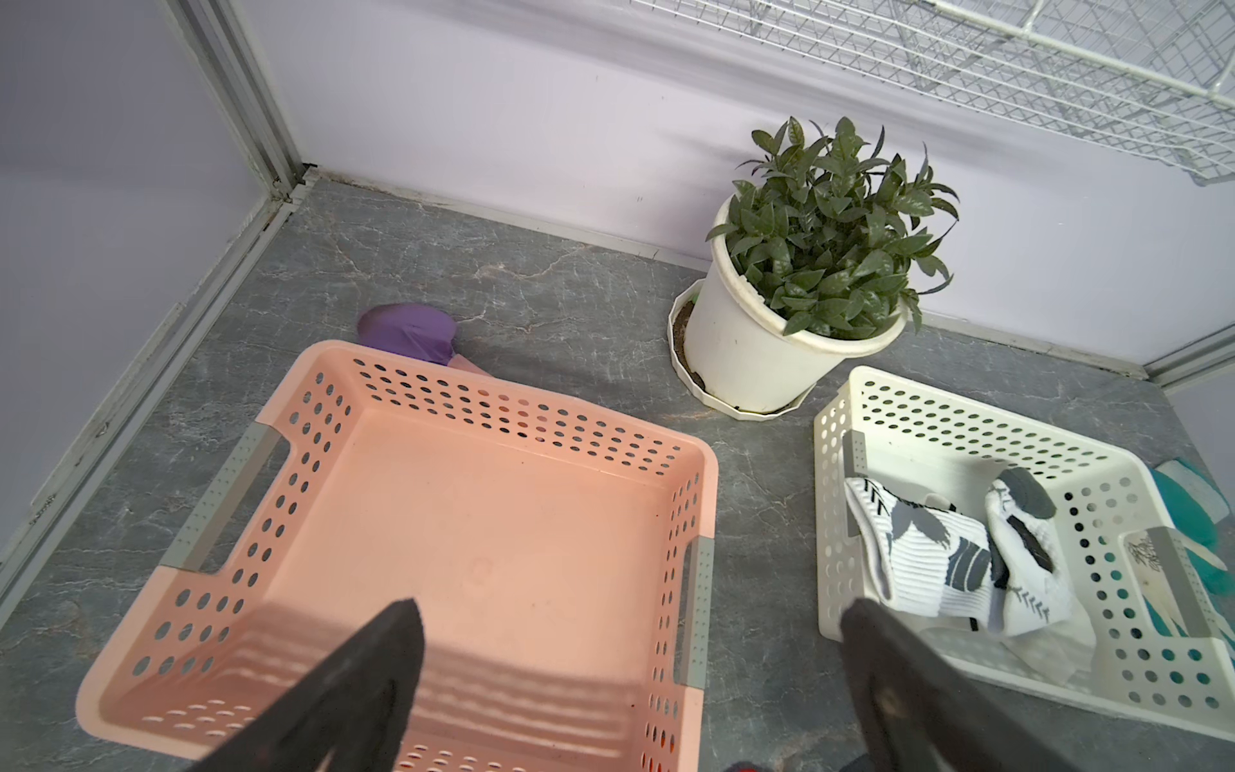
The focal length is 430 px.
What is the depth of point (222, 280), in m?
0.419
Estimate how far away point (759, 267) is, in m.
0.331
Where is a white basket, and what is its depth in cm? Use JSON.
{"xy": [941, 441], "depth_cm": 43.6}
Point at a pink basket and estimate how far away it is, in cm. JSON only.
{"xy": [473, 494], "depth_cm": 35.0}
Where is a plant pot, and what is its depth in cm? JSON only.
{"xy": [756, 365], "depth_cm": 36.5}
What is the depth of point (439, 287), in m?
0.441
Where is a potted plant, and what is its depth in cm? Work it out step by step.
Location: (804, 301)
Edge pixels: (714, 227), (920, 319)
Apparent size = sqrt((920 - 714)^2 + (319 - 227)^2) = 226 px
Physical size: about 16.8 cm
Distance = focal length * physical size / apparent size = 430 * 16.8 / 226 = 32.0 cm
